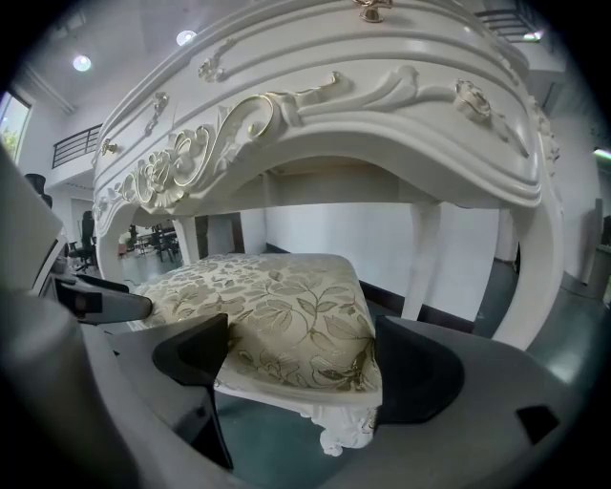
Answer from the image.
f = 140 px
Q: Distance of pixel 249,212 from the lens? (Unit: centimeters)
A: Roughly 171.1 cm
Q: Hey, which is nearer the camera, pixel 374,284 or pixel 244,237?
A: Pixel 374,284
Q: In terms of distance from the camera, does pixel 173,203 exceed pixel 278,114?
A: Yep
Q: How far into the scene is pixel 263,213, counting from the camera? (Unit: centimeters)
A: Roughly 203.0 cm
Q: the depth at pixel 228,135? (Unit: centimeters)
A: Roughly 8.0 cm
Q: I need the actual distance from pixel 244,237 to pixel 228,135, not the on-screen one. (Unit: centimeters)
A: Roughly 165.1 cm
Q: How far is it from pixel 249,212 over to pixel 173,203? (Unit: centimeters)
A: Roughly 172.9 cm
